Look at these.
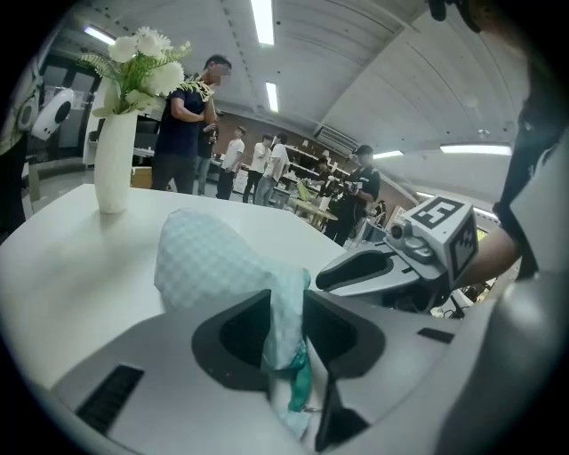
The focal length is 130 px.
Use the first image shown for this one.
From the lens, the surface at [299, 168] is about thirteen feet away.
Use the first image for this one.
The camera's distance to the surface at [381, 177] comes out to fourteen feet.
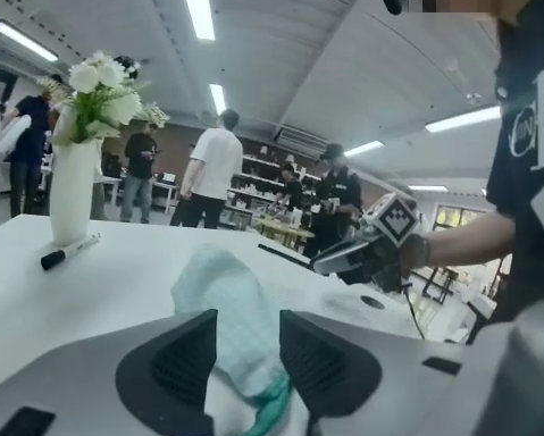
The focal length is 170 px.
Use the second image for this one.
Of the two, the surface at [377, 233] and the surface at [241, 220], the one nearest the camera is the surface at [377, 233].
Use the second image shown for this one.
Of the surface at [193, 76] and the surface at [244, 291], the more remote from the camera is the surface at [193, 76].
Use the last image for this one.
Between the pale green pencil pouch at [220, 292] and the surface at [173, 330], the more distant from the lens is the pale green pencil pouch at [220, 292].
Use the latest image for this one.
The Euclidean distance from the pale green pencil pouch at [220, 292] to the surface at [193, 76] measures twelve feet.
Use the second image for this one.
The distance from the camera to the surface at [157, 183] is twelve feet.
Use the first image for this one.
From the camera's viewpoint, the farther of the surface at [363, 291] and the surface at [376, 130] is the surface at [376, 130].
